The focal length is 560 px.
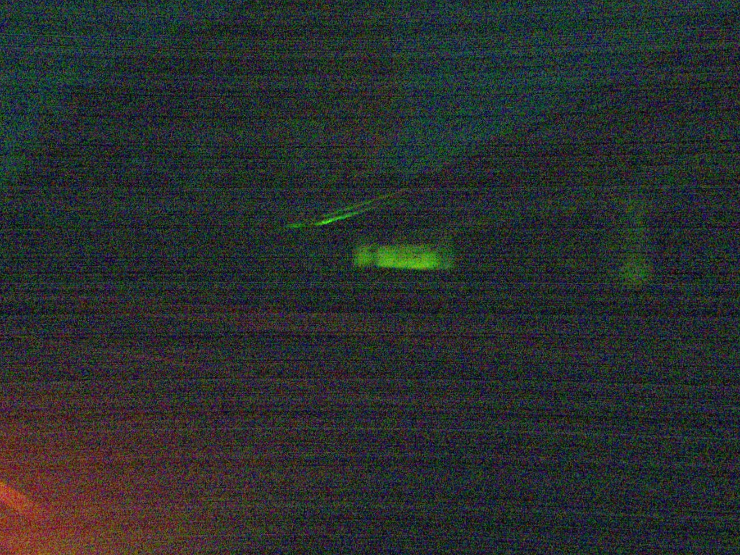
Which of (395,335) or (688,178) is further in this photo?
(688,178)

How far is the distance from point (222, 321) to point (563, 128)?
16724 mm

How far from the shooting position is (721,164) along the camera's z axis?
19751 mm

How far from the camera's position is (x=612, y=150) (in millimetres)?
19487

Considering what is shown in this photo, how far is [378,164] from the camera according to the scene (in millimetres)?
32348

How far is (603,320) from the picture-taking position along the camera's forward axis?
6251 mm

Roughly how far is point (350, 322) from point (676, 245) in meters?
32.4

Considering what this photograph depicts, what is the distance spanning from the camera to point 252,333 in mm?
8847

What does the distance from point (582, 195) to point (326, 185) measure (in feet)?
44.0

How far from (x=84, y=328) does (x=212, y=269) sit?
27471mm

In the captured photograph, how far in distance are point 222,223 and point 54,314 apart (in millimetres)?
64951

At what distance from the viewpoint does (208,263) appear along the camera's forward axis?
41104mm

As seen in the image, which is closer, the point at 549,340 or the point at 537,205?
the point at 549,340

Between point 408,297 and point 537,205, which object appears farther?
point 537,205

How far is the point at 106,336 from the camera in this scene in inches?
392

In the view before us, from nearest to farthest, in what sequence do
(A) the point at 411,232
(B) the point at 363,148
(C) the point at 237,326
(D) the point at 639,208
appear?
(C) the point at 237,326
(D) the point at 639,208
(B) the point at 363,148
(A) the point at 411,232

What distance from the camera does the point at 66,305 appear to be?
11506mm

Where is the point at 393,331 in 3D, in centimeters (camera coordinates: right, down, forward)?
(27, 66, 711)

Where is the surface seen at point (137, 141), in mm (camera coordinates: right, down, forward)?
(-15031, -8566, 34614)

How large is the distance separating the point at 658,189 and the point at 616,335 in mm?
21932

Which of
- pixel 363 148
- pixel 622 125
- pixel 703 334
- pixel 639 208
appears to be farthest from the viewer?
pixel 363 148

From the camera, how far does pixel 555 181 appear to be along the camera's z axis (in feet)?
74.9

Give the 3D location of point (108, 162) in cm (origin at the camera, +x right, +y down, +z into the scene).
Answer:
(-1577, -672, 3201)
